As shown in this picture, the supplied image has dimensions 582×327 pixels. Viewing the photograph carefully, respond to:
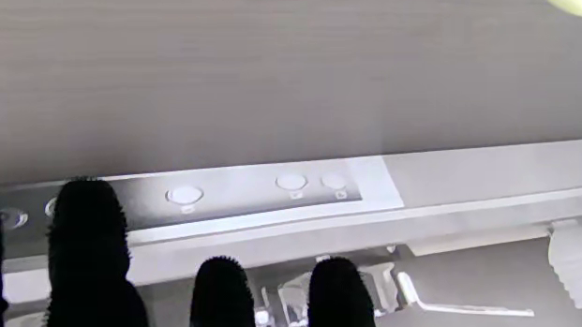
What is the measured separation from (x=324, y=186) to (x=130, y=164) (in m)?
0.186

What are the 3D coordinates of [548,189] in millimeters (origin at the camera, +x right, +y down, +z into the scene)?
(259, 28, 581)

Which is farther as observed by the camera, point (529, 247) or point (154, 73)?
point (529, 247)

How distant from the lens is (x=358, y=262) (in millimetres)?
459

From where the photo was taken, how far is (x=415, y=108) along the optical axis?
422mm

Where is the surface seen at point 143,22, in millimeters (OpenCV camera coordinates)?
(-66, -63, 224)

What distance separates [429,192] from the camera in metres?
0.530

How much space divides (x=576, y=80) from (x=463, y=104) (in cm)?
8.5

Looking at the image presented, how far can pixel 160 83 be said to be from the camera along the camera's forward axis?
0.283 metres

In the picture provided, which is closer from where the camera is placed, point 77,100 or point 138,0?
point 138,0

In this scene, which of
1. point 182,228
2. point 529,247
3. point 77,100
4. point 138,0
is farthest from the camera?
point 529,247

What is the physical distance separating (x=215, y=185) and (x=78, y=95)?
0.195 m

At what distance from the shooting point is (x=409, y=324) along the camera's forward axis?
0.445m

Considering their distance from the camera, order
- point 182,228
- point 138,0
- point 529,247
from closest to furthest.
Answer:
point 138,0 → point 182,228 → point 529,247

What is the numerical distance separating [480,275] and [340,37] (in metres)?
0.304

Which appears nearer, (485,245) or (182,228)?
(182,228)

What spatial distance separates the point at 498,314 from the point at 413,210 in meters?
0.113

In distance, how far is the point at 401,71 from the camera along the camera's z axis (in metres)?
0.345

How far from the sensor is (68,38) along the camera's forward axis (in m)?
0.220

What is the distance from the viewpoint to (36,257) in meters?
0.364

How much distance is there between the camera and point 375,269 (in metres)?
0.461

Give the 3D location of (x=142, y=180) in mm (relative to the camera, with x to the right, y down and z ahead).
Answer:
(-128, 14, 428)

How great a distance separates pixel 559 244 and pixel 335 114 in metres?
0.290
